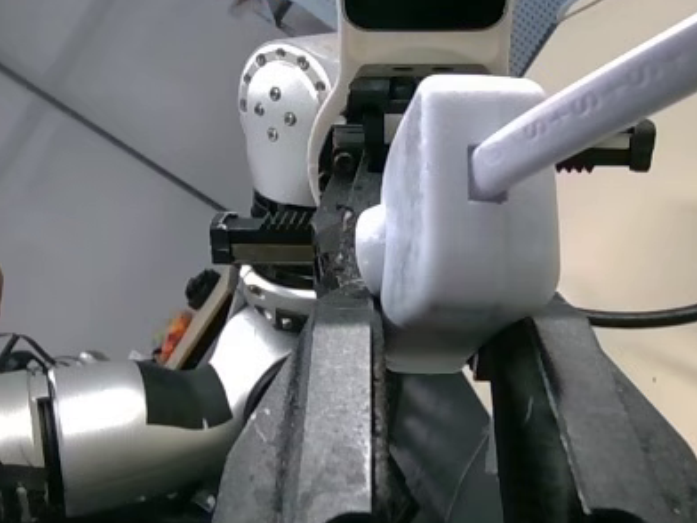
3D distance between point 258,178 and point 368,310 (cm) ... 21.8
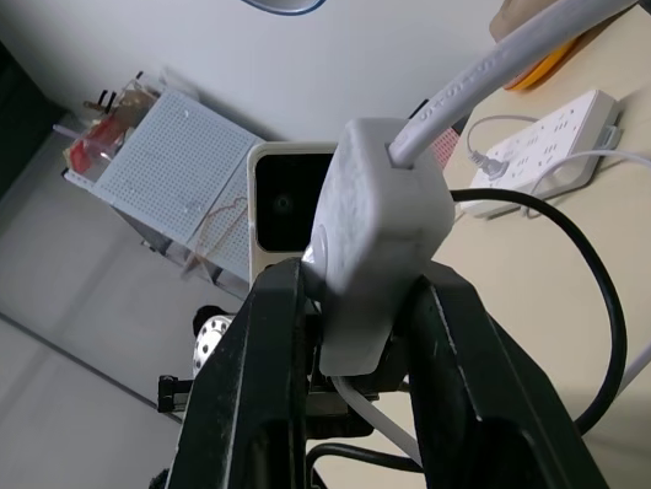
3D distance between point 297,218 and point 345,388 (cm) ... 8.5
